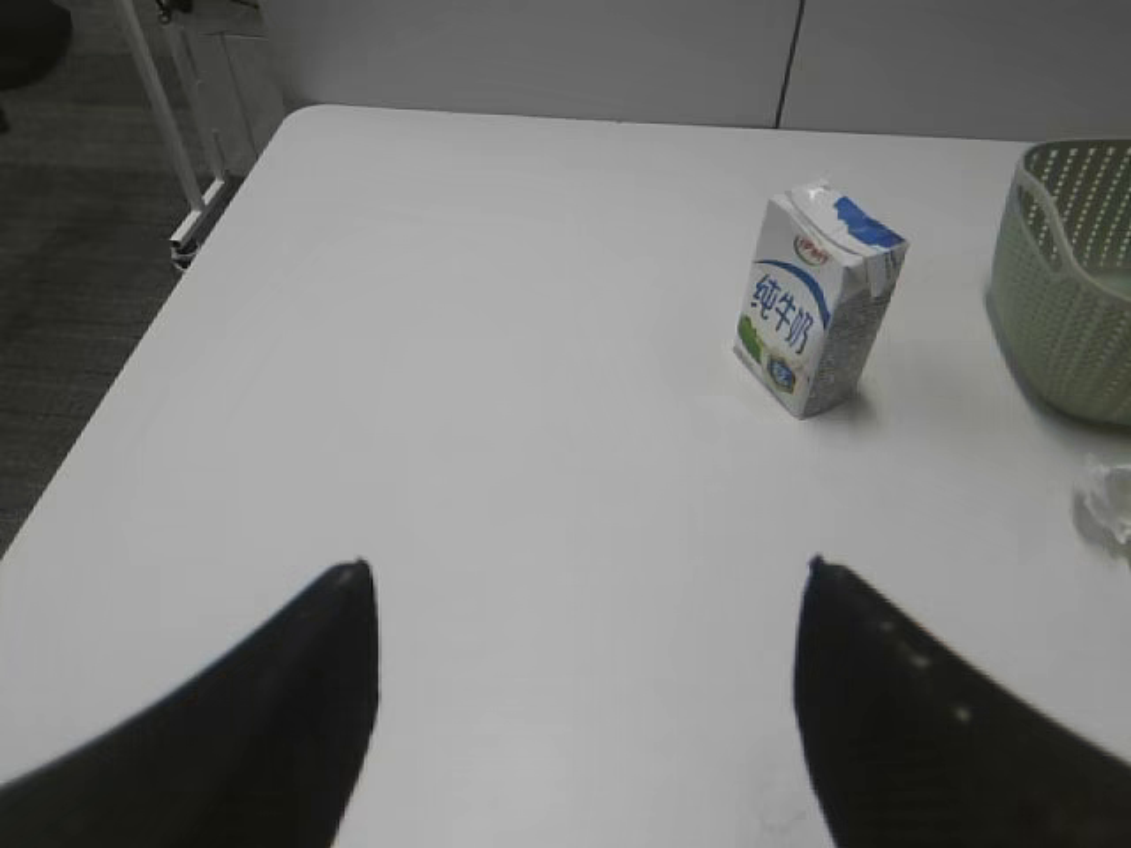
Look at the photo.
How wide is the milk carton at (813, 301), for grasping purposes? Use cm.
7.4 centimetres

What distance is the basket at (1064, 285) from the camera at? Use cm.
43.4 centimetres

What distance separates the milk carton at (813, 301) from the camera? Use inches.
17.2 inches

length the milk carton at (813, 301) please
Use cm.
11.6 centimetres

